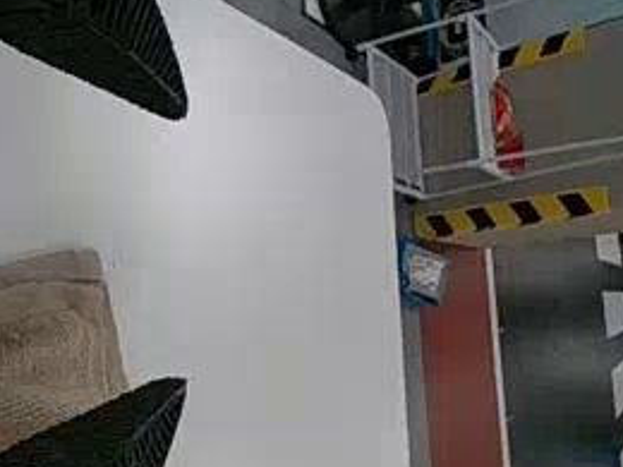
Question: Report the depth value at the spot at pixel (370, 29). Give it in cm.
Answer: ~214.0 cm

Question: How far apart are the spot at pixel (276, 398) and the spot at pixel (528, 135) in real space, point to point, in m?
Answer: ~1.848 m

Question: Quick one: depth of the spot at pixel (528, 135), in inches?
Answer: ~76.0 in

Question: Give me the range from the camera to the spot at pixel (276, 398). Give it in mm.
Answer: ~381 mm

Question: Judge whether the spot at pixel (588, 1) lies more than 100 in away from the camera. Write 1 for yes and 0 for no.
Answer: 0

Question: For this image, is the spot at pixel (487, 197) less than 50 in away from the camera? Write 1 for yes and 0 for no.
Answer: 0

